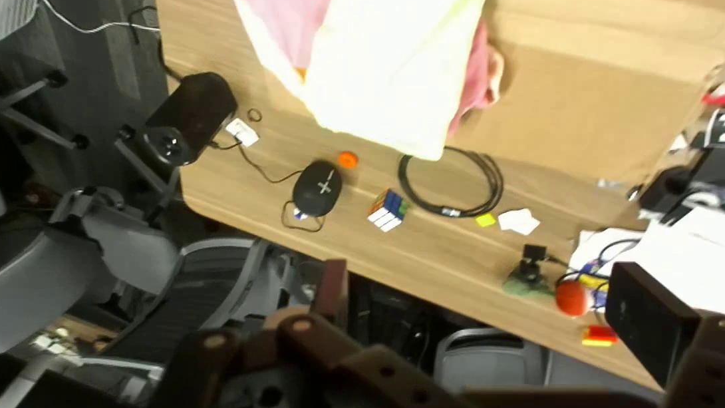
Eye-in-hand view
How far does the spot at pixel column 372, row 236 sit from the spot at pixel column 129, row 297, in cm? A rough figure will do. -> 183cm
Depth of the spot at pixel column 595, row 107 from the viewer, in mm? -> 506mm
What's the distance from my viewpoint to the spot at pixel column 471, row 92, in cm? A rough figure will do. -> 51cm
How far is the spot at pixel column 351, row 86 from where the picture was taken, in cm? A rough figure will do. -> 48cm
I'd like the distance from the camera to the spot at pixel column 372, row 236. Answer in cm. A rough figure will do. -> 128cm
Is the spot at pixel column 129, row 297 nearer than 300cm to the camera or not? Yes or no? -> Yes
